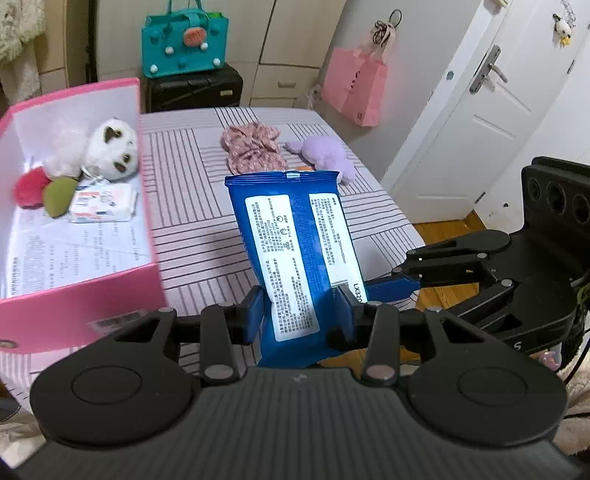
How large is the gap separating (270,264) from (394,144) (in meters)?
0.948

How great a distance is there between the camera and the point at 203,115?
447 millimetres

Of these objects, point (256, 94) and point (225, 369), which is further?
point (256, 94)

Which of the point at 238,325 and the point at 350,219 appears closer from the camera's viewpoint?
the point at 238,325

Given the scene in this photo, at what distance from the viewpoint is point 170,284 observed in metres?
0.249

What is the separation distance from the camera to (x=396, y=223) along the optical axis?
1.346ft

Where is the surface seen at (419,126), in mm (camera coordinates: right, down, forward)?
(429, -359, 859)

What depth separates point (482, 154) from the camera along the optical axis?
1.110m

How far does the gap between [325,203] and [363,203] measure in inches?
9.57

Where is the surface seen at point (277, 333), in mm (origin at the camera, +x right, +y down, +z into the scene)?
(-11, 60, 148)

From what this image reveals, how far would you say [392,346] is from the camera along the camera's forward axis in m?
0.071

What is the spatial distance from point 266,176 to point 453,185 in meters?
1.385

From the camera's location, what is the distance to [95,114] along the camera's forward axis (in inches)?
10.70

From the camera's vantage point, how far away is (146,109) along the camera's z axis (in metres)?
0.851

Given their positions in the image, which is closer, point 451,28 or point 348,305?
point 348,305

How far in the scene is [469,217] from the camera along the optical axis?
1630 mm

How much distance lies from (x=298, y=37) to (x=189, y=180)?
1.067 meters
